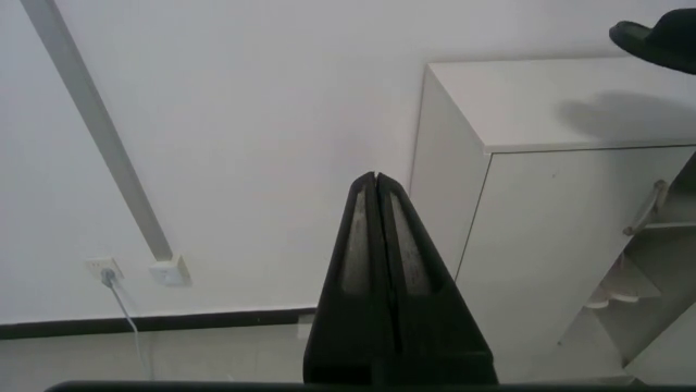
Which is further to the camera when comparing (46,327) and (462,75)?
(46,327)

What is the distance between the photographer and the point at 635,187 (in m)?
0.41

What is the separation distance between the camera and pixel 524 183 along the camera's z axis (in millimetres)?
381

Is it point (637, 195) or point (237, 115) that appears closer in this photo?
point (637, 195)

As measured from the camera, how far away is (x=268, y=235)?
2.577 ft

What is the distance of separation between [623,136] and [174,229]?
76.8 centimetres

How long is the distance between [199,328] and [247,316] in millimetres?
144

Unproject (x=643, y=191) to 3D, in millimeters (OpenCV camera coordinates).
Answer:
(346, -10, 414)

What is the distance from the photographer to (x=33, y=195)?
0.68 m

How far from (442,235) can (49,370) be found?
106.1 centimetres

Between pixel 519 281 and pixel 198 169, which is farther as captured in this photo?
pixel 198 169

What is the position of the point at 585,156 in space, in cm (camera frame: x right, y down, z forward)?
(24.8, -4.5, 36.9)

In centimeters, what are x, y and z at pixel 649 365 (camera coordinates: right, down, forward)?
(62.6, 34.1, 73.4)

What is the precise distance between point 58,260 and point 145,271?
0.18m

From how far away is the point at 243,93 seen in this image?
57.8cm

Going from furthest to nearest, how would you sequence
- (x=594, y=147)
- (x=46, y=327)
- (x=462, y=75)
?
(x=46, y=327) > (x=462, y=75) > (x=594, y=147)

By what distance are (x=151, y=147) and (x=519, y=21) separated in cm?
63.8

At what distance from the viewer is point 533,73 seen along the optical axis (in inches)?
20.02

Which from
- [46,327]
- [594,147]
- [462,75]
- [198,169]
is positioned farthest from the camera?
[46,327]

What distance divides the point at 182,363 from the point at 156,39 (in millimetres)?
790

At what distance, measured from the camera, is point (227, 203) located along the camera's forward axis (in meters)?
0.72

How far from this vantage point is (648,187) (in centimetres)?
41.2

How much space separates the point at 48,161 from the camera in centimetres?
63.9
